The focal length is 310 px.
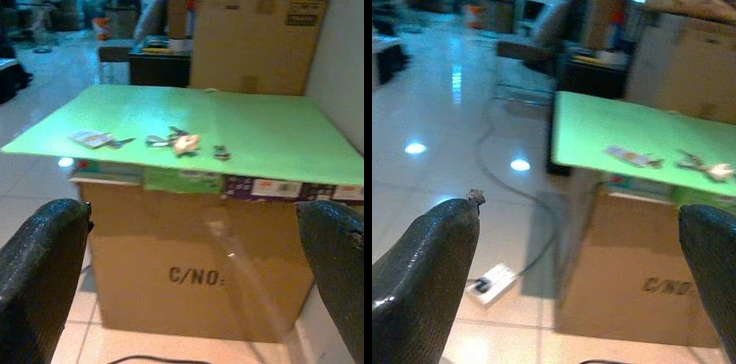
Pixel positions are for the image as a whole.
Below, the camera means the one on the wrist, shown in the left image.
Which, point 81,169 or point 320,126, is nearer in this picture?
point 81,169

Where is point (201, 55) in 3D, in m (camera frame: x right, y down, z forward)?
(0.053, -0.346, 0.831)

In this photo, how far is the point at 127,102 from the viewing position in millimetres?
736

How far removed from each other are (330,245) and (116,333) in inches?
34.20

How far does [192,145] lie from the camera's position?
50.1 cm

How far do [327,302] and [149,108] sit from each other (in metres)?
0.664

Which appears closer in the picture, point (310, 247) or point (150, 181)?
point (310, 247)

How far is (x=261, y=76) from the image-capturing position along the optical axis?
0.852 metres

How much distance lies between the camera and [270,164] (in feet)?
1.625

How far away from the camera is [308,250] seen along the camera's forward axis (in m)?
0.097

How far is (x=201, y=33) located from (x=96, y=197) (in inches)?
20.63

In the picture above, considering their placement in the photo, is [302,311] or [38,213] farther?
[302,311]

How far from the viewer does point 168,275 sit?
27.21 inches

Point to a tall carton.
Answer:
(255, 42)

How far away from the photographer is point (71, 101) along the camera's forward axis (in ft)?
2.385

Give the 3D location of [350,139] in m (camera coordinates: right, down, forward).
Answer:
(0.334, -0.085, 0.611)

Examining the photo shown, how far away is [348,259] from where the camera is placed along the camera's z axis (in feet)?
0.247

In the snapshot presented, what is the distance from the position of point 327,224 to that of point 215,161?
410 mm
